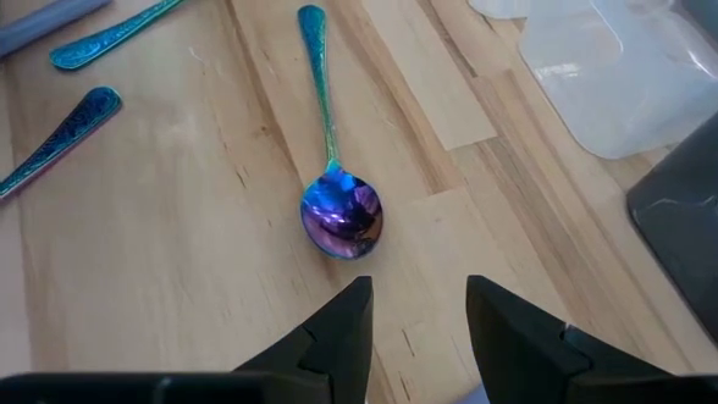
Operator: Would a person facing the camera see the lilac handle near 37,28 to the left of the iridescent purple-bowled spoon near 340,200?
Options: no | yes
Robot: no
Operator: If you swept your eyes down from the top edge of the picture, which of the lilac handle near 37,28 or the iridescent purple-bowled spoon near 340,200 would you come to first?
Options: the iridescent purple-bowled spoon | the lilac handle
Robot: the lilac handle
Operator: Which direction should a lid resting on the lilac handle near 37,28 be shifted in the image to cover the iridescent purple-bowled spoon near 340,200 instead, left or right?
Options: left | right
Robot: right
Operator: Judged from the camera's view, is the sentence 'the teal spoon near 79,53 is not on the gripper's right' true or false?
Options: true | false
Robot: true
Operator: If this photo were turned upside down, which would then appear higher in it: the lilac handle near 37,28 or the iridescent purple-bowled spoon near 340,200?
Options: the iridescent purple-bowled spoon | the lilac handle
Robot: the iridescent purple-bowled spoon
